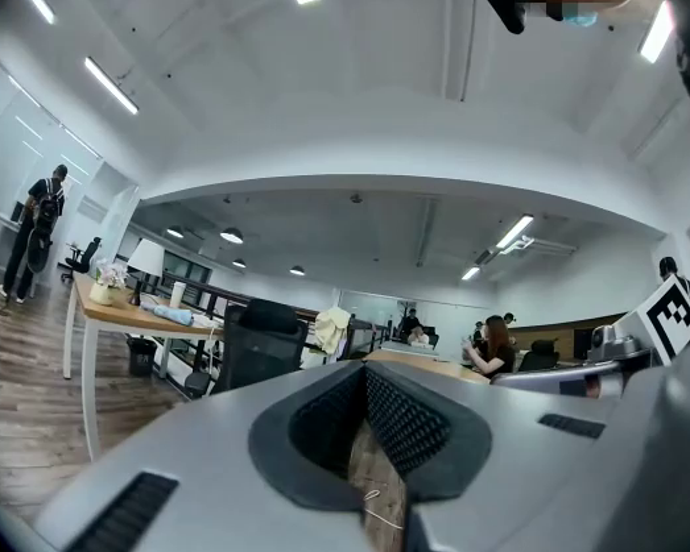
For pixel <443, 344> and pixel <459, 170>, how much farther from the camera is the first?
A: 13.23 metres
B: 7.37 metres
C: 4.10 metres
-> C
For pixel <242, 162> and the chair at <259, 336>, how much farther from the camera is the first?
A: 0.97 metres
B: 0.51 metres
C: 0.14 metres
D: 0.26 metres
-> A
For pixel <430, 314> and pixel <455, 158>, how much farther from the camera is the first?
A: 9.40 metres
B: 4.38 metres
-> B
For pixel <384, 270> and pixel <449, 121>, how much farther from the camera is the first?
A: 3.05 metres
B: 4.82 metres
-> B
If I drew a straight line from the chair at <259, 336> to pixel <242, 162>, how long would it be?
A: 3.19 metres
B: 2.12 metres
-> B
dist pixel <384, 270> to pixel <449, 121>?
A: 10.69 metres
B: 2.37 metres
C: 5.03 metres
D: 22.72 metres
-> C
